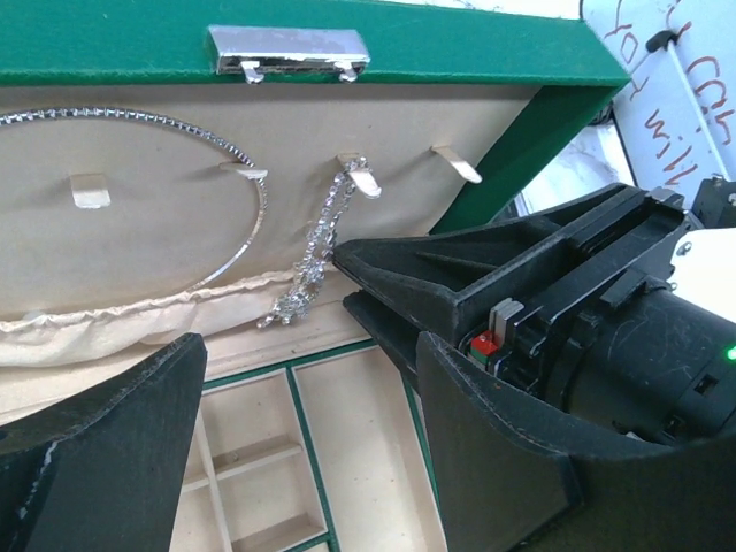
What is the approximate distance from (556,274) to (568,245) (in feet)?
0.037

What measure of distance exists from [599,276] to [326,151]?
97 millimetres

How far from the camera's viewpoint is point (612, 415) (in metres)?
0.160

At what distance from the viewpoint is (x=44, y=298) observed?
0.161 meters

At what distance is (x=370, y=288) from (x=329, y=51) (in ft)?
0.378

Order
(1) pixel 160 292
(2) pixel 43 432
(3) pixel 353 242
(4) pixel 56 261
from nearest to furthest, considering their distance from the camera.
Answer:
(2) pixel 43 432 < (4) pixel 56 261 < (1) pixel 160 292 < (3) pixel 353 242

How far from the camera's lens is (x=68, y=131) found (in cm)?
10.8

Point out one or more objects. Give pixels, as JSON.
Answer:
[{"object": "sparkly silver chain", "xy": [324, 230]}, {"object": "thin silvery hoop necklace", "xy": [71, 112]}]

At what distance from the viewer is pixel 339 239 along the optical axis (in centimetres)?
21.7

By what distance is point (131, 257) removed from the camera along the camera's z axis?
162 mm

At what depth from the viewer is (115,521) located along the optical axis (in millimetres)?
83

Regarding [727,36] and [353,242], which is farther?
[727,36]

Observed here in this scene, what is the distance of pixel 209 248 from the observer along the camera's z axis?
0.177 metres

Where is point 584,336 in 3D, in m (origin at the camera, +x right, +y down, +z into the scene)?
(0.069, 0.019, 0.164)

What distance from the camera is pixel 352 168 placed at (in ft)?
0.520

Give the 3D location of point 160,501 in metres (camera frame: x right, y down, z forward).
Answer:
(-0.045, 0.049, 0.105)

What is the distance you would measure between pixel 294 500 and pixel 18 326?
6.00 inches

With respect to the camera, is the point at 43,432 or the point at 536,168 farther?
the point at 536,168
